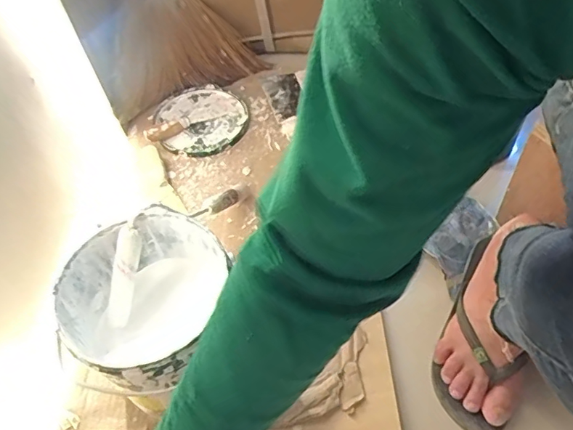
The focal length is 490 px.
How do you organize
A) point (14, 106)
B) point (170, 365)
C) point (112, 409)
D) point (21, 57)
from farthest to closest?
point (21, 57)
point (14, 106)
point (112, 409)
point (170, 365)

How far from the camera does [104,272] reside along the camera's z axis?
561 mm

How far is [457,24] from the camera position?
0.165 metres

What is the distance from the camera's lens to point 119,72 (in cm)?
80.1

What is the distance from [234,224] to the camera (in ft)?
2.531

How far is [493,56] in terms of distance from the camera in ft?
0.568

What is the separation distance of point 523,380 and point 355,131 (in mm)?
484

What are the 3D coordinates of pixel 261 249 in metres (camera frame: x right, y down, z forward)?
(-0.017, 0.024, 0.345)

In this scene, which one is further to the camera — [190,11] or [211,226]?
[190,11]

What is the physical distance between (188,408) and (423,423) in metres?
0.640

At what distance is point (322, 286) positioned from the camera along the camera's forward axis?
32.5 centimetres

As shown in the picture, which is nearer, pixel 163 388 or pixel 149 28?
pixel 163 388

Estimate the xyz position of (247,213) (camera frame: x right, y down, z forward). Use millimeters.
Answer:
(-62, -3, 783)

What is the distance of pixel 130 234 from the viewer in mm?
521

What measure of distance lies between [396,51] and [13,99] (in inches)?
25.46

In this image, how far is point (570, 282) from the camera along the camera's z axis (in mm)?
292

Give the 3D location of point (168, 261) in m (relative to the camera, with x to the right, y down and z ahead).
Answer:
(-0.143, 0.056, 0.608)

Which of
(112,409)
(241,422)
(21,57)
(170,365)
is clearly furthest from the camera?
(21,57)

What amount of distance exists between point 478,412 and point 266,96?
2.107ft

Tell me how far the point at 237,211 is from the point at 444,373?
38.5 centimetres

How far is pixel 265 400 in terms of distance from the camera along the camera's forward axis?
364 millimetres

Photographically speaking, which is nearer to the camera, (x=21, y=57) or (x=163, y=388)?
(x=163, y=388)

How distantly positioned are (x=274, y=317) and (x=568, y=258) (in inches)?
7.81
